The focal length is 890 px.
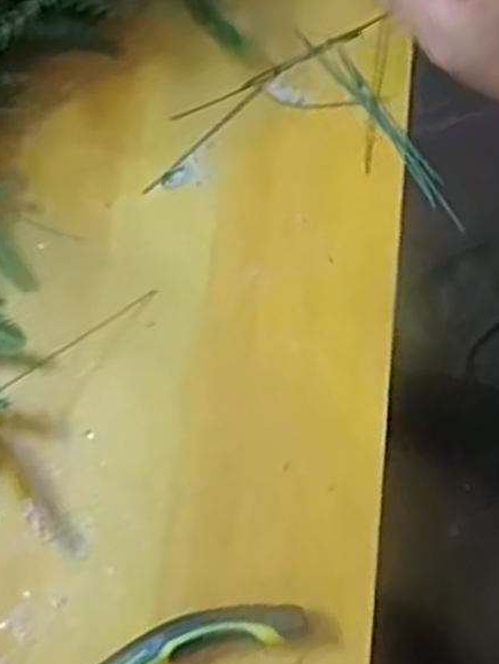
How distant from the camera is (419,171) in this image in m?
0.384

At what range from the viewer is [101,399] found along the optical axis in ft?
1.229

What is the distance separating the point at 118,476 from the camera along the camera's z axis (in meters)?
0.362

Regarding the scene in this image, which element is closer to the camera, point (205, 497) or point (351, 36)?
point (205, 497)

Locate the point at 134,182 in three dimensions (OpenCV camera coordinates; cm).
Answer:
(-5.0, -6.6, 40.2)

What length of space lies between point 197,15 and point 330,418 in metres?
0.203

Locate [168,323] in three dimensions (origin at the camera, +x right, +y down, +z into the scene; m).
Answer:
(-0.034, -0.003, 0.379)

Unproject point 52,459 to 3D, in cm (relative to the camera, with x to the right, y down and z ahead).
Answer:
(-7.9, 5.1, 36.8)

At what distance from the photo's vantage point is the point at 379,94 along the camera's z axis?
39.9 cm

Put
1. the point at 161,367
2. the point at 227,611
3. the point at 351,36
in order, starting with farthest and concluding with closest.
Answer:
the point at 351,36 → the point at 161,367 → the point at 227,611

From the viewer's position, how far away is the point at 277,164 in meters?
0.393

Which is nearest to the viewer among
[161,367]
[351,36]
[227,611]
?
[227,611]

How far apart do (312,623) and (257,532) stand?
0.128 ft

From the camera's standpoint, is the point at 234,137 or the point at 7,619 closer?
the point at 7,619

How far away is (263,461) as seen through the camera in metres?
0.353

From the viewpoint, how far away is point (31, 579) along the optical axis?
1.162ft

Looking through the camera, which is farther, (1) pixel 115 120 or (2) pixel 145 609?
(1) pixel 115 120

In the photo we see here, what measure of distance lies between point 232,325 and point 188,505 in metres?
0.075

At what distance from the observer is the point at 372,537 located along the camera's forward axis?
0.341 m

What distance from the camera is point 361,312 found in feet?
1.207

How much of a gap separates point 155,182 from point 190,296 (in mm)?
57

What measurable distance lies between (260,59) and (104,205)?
99mm

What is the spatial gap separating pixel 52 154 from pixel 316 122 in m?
0.119
